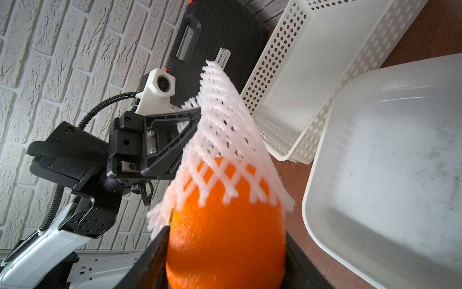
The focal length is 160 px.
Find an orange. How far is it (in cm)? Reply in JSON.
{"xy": [227, 251], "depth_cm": 6.5}
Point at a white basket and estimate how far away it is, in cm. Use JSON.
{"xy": [331, 41], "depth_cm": 36.2}
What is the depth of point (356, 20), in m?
0.33
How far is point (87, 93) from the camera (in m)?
0.53
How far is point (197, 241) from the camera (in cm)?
6.6
